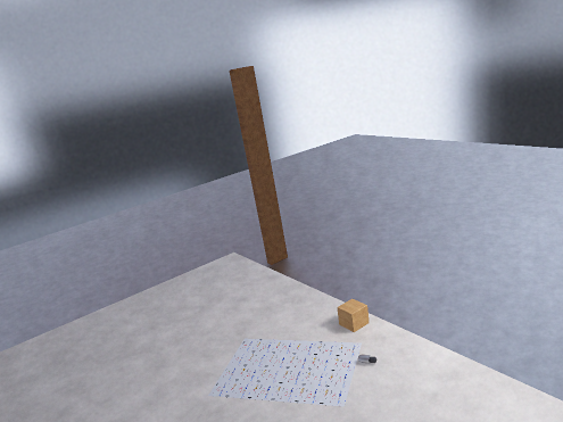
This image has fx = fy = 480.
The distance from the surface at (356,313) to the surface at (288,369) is 8.3 inches.
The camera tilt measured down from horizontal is 18 degrees.
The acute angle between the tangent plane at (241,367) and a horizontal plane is 0 degrees.
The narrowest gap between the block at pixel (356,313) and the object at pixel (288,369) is 1.6 inches.
